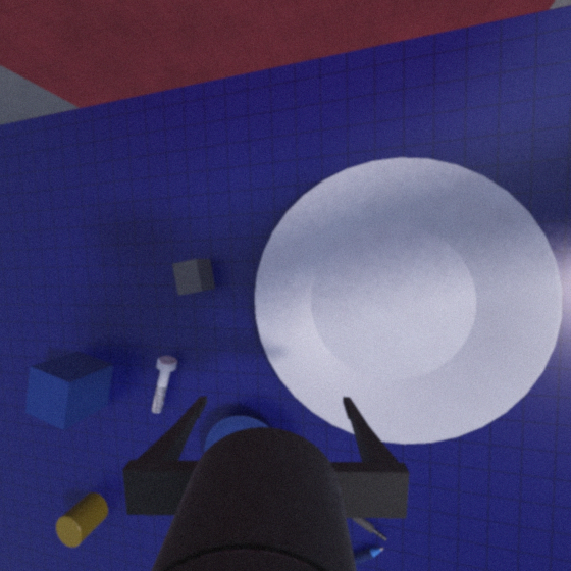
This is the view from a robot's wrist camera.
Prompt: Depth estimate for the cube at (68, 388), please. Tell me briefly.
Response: Close to 0.281 m.

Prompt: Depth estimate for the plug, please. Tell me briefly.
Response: Close to 0.262 m.

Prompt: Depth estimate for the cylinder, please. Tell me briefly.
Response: Close to 0.321 m.

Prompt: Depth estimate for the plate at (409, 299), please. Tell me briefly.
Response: Close to 0.240 m.

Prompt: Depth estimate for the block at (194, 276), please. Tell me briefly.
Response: Close to 0.265 m.

